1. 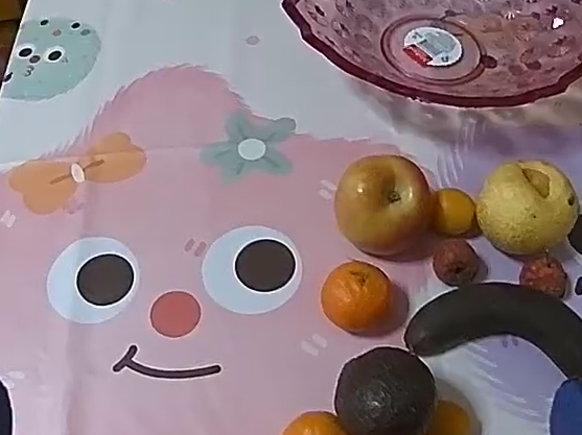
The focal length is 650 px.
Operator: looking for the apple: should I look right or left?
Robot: right
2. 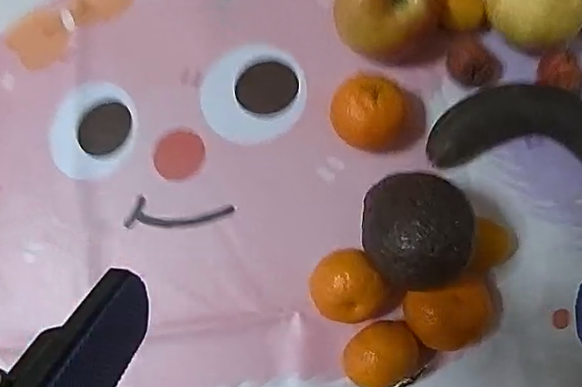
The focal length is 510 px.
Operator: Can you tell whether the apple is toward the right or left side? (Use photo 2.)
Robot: right
